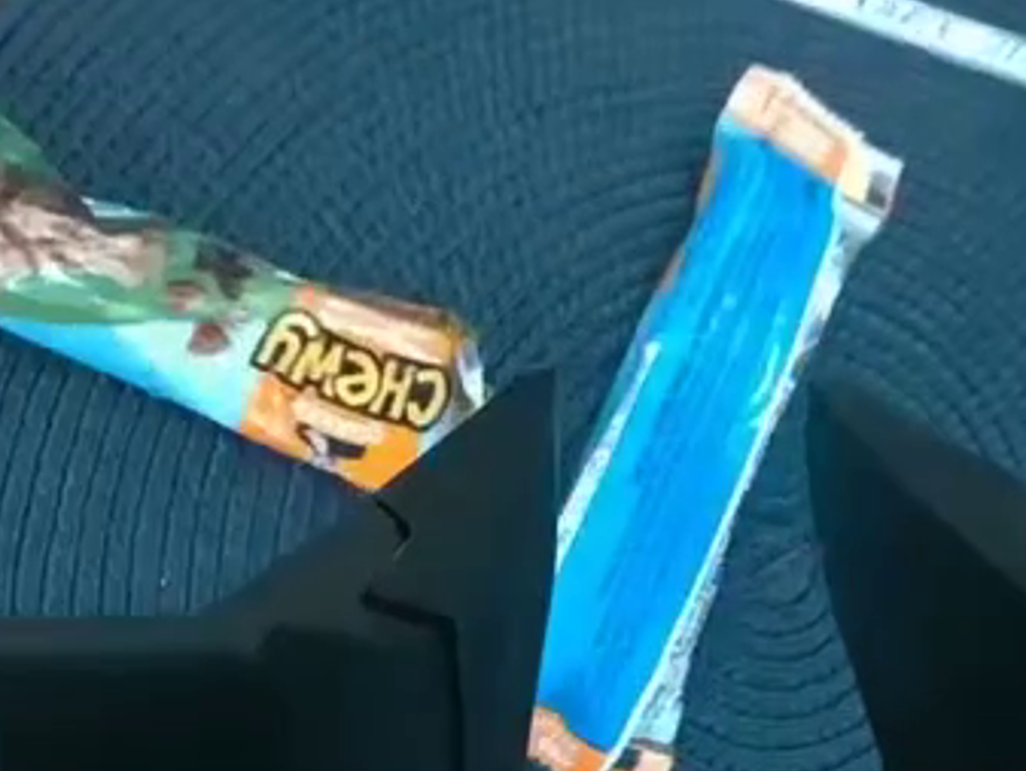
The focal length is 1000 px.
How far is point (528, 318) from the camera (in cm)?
20.0
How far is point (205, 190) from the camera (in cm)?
19.8
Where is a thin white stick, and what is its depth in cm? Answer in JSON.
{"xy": [869, 1], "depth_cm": 22.8}
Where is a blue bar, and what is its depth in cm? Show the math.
Position in the image: (698, 422)
Edge pixels: (606, 401), (760, 461)
Apparent size = √((760 - 606)² + (461 - 401)²) = 165 px
Physical size ≈ 3.0 cm
Distance from the camera = focal length × physical size / apparent size = 1000 × 3.0 / 165 = 18.2 cm
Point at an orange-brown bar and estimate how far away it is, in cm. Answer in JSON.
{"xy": [135, 284], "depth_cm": 17.3}
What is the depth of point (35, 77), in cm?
19.8
